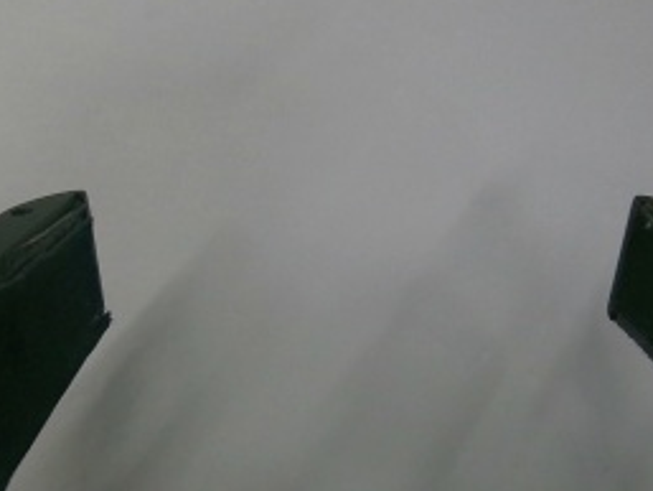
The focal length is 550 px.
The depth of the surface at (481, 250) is 0.126 m.
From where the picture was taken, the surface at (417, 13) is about 0.152 m away.
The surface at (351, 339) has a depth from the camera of 0.117 m.
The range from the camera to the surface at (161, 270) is 0.121 m.
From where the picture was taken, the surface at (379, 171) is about 0.132 m away.
